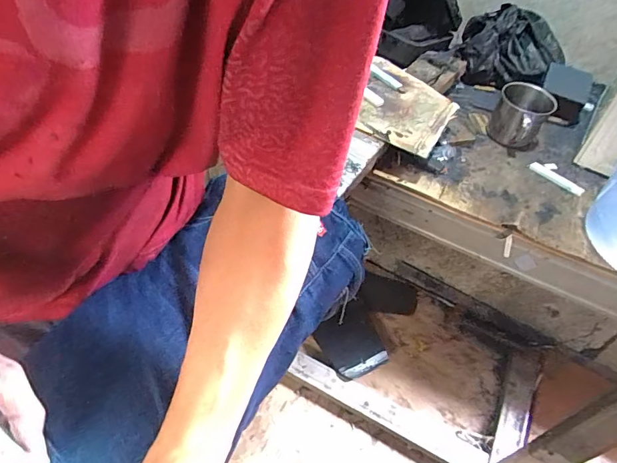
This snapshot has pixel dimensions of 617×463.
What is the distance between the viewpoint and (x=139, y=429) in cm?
34.8

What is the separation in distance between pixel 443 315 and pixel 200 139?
1220 mm

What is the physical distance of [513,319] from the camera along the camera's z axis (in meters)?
1.279

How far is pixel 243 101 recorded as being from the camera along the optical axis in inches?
10.10

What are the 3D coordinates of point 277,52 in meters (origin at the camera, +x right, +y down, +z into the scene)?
(-0.017, -0.098, 0.233)

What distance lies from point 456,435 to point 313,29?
1.209 m

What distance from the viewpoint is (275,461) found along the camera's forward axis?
1120 millimetres

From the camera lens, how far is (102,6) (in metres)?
0.195

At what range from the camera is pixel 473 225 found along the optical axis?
0.594m

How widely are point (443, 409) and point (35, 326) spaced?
3.547 ft

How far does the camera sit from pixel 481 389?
1.239 meters

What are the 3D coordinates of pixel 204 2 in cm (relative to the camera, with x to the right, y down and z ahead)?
(-5.4, -12.0, 22.3)

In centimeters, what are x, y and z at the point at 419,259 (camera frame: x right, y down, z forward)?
(36.0, 9.2, 139.0)

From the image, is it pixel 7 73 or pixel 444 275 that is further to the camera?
pixel 444 275

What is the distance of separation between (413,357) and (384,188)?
2.750 ft

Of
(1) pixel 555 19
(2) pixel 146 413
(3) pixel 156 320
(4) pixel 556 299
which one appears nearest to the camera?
(2) pixel 146 413

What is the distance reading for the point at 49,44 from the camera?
0.195 meters

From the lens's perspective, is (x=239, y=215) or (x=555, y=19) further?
(x=555, y=19)

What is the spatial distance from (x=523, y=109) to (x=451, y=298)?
2.787 ft

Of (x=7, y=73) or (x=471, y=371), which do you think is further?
(x=471, y=371)

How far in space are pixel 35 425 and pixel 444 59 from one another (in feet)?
2.543

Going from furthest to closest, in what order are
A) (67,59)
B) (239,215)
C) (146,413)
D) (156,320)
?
(156,320) > (146,413) > (239,215) > (67,59)

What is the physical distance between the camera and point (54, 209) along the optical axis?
336 millimetres
